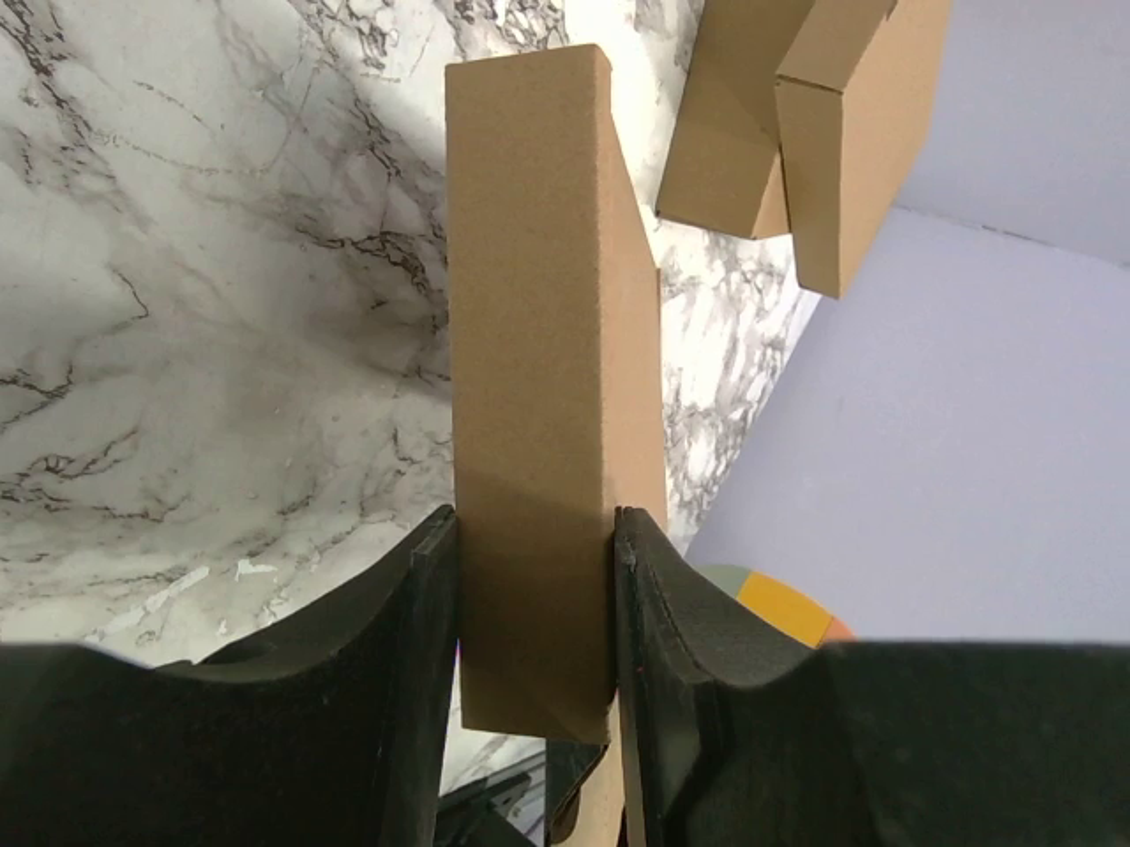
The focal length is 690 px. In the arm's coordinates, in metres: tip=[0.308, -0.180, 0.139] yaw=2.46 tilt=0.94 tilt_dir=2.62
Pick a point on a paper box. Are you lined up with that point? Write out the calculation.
Paper box: at (724, 186)
Spot straight below the gripper: (204, 325)
Gap right in the image: about 0.265 m
Gap up in the image: about -0.038 m, ignoring height (the point only appears above the landing spot because of the viewpoint)
Image right, in the arm's axes = (cos(yaw), sin(yaw)) = (cos(2.46), sin(2.46)) = (-0.777, 0.630)
Image up, in the arm's axes = (-sin(yaw), cos(yaw)) = (-0.630, -0.777)
Move = gap right * image right + gap up * image up = 0.265 * (-0.777, 0.630) + (-0.038) * (-0.630, -0.777) = (-0.182, 0.196) m
New position = tip + move = (0.308, -0.180) + (-0.182, 0.196) = (0.126, 0.016) m
Distance to move = sqrt((-0.182)^2 + 0.196^2) = 0.267 m
Lined up (within 0.02 m)? 0.267 >= 0.02, so no
